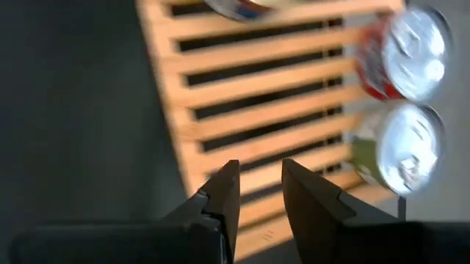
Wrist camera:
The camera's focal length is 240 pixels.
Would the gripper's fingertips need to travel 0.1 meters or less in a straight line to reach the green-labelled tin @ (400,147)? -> no
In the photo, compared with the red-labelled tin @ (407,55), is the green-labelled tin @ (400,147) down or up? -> down
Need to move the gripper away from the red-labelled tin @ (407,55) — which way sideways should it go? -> left
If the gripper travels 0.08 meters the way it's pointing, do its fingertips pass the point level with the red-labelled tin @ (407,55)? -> no
